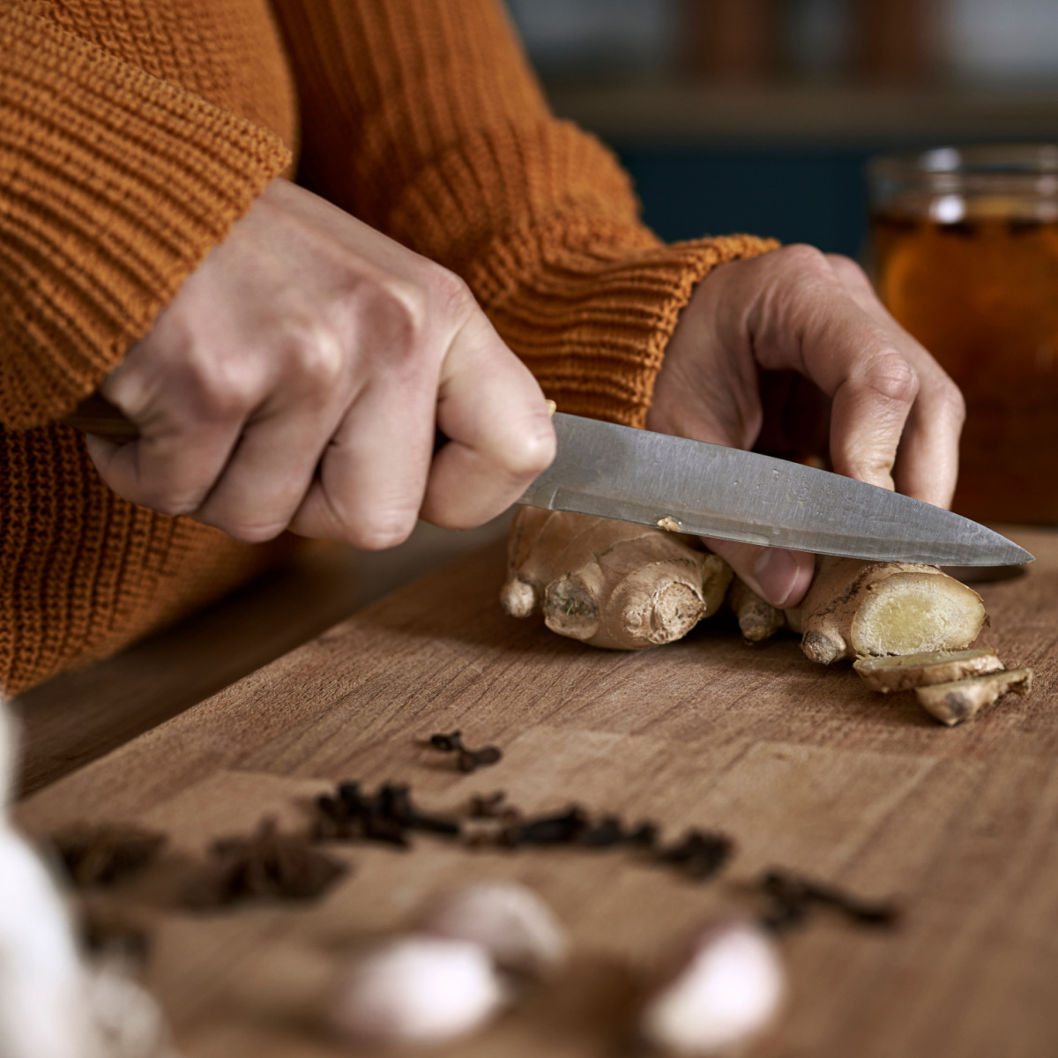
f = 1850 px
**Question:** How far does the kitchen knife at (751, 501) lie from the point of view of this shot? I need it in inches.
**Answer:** around 17.6 in

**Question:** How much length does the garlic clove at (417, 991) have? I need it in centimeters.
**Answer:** around 2.8 cm

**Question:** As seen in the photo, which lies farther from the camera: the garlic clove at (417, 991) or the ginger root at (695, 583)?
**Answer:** the ginger root

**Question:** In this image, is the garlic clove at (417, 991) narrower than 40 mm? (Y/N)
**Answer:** Y

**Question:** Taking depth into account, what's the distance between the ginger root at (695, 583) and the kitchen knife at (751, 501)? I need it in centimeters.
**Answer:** around 2.7 cm

